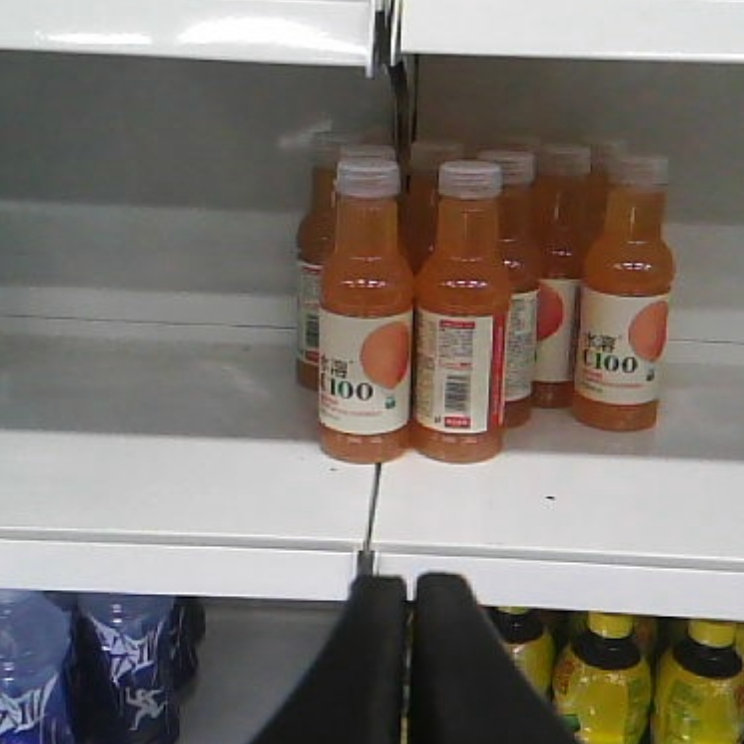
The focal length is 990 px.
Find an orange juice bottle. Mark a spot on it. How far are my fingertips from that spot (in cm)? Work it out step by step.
Where the fingertips would meet: pixel (410, 646), depth ≈ 12.0 cm
Orange juice bottle: pixel (366, 292), depth ≈ 62.3 cm
Ahead = object depth − fingertip depth = 62.3 − 12.0 = 50.3 cm
Right of the fingertips ≈ -2.8 cm
Down from the fingertips ≈ -9.8 cm
Straight-line distance = √(ahead² + right² + down²) = √(50.3² + (-2.8)² + (-9.8)²) = 51.3 cm
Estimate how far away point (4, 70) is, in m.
0.81
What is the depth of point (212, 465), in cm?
65.4
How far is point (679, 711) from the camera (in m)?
0.68
